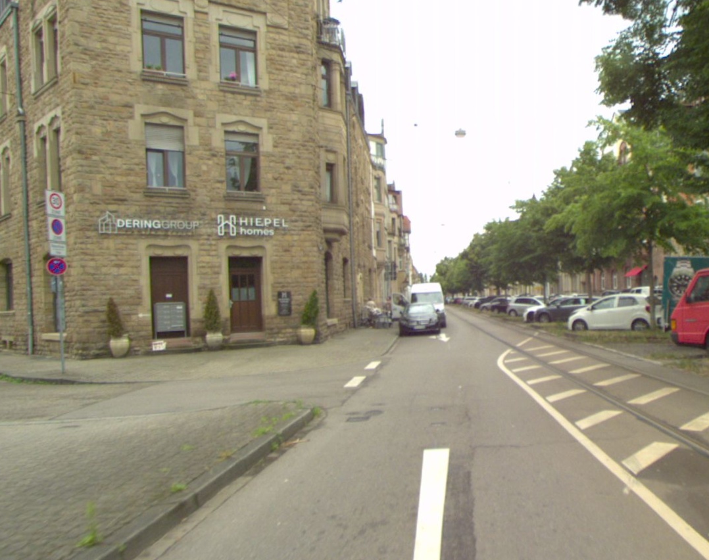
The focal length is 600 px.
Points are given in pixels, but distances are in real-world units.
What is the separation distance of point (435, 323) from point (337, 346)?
20.8 ft

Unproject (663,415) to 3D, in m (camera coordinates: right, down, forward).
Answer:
(4.11, 1.80, 7.22)

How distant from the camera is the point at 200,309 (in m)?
20.5

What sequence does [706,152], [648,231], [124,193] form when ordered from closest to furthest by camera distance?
[706,152] → [648,231] → [124,193]

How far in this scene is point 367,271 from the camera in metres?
37.1

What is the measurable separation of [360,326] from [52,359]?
1397cm

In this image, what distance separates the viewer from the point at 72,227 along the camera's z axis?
64.6 ft

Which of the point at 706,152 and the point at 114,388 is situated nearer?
the point at 706,152

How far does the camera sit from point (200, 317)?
2045 centimetres

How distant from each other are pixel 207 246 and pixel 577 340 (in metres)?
12.3

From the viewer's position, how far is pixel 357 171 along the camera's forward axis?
34.1 meters

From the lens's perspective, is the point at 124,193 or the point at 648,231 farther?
the point at 124,193

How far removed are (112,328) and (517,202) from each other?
24004mm

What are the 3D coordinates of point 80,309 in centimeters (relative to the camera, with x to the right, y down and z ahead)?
(-758, 92, 1947)

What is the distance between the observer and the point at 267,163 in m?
21.2

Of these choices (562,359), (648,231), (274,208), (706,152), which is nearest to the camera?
(706,152)

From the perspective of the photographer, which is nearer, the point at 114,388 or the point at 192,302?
the point at 114,388

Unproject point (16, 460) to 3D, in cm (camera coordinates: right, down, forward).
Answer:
(-344, 193, 723)

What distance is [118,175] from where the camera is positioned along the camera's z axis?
19914mm

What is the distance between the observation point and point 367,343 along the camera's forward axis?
74.9 feet

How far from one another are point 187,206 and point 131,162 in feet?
6.36

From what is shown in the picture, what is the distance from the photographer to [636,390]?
9.21 m

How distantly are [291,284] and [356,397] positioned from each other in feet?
36.1
